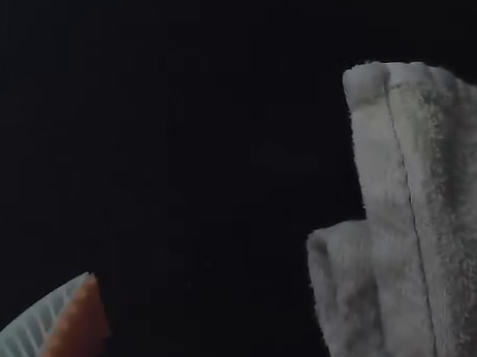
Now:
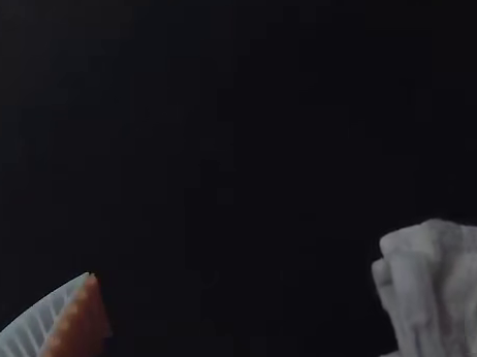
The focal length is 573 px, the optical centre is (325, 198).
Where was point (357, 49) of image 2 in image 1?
out of view
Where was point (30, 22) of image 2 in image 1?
out of view
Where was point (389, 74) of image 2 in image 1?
out of view
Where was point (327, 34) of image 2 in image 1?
out of view
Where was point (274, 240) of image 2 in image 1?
[311, 44]
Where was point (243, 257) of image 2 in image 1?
[269, 62]
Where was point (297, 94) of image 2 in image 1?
out of view
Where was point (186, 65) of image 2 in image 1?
out of view
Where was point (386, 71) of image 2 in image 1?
out of view
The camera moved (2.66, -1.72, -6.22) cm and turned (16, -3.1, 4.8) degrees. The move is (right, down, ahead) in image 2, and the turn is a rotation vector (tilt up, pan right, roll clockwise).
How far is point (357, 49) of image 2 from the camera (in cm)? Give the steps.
Match in image 1: out of view, so can't triangulate
Estimated depth ≈ 33.3 cm
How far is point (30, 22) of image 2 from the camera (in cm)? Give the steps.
Match in image 1: out of view, so can't triangulate
Estimated depth ≈ 31.5 cm
